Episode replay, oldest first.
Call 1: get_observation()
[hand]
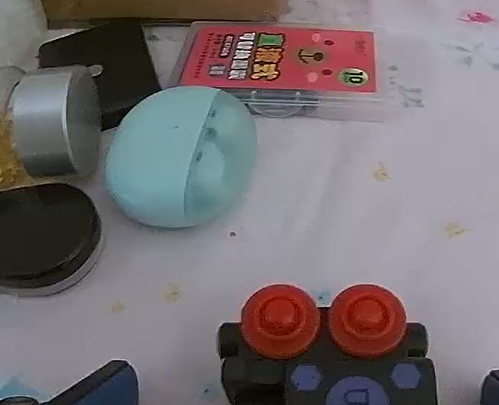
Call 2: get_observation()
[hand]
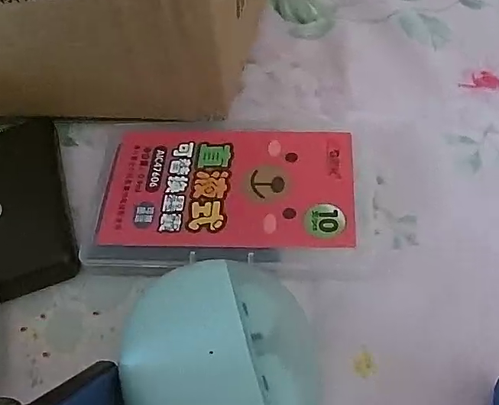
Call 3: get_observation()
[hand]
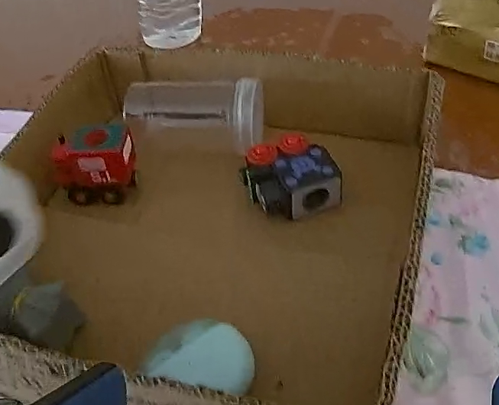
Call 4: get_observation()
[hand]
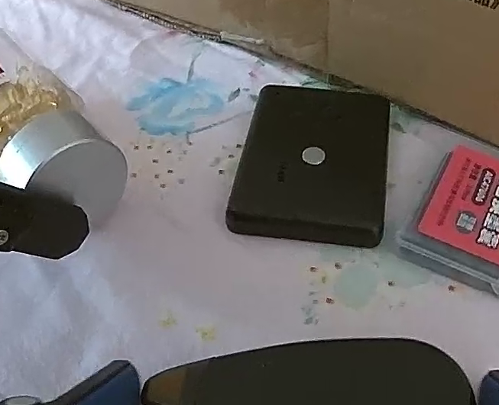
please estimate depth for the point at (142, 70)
0.244 meters

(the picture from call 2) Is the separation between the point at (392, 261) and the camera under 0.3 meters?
Yep

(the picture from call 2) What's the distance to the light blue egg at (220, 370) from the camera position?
0.116 meters

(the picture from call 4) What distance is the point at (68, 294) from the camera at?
0.174 meters

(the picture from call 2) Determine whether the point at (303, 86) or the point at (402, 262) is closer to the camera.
The point at (402, 262)

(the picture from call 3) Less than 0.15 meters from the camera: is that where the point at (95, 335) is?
Nope

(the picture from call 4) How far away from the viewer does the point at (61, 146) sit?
0.156 meters

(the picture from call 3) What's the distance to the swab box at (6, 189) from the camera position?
0.196 meters

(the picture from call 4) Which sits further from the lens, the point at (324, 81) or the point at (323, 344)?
The point at (324, 81)

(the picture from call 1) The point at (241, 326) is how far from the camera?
0.122 meters

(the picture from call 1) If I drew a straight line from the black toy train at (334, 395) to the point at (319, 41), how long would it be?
0.164 meters

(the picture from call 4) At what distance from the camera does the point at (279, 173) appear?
0.189 meters

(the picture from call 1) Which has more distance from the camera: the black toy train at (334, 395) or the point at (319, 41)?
The point at (319, 41)

